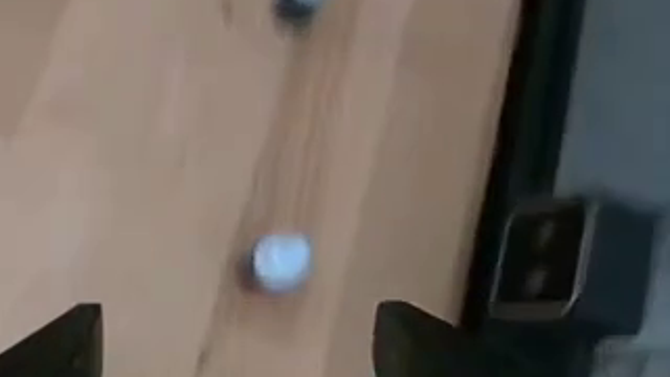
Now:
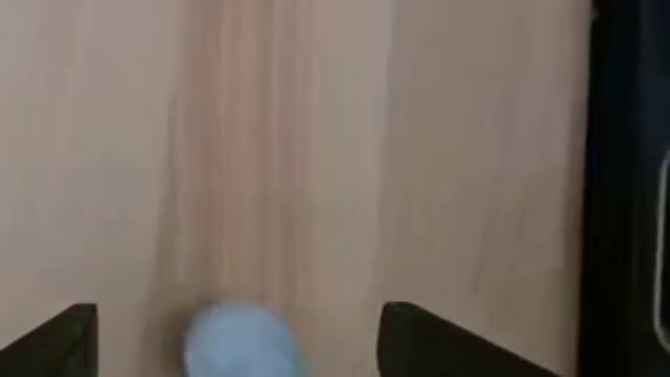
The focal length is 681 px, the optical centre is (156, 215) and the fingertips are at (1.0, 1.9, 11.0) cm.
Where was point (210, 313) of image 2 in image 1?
[268, 238]
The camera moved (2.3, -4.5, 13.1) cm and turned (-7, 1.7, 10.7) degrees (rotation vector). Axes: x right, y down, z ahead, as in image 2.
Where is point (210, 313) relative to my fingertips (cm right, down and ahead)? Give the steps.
Match in image 1: (268, 238)
Lens distortion: small
With the camera's turn undone = (268, 238) rotated by (7, -1.7, -10.7) degrees = (243, 136)
Shift in y = 136 - 313 = -177 px
Pixels from centre = 136 - 215 = -79 px
Depth = (focal length * move down - pixels from centre * move ahead) / shift = (681 * (-4.5) - (-79) * 13.1) / (-177) = (-3064.5 - (-1034.9)) / (-177) = -2029.6 / (-177) = 11.5 cm
Right of the camera = (x - centre x) * depth / focal length = (210 - 156) * 11.5 / 681 = 0.9 cm
Down from the camera = (y - centre y) * depth / focal length = (313 - 215) * 11.5 / 681 = 1.7 cm
From the fingertips = (right, down, depth) - fingertips = (0.9, 1.7, 11.5) - (1.0, 1.9, 11.0) = (-0.1, -0.2, 0.5) cm
Would the fingertips close on that exact spot? maybe
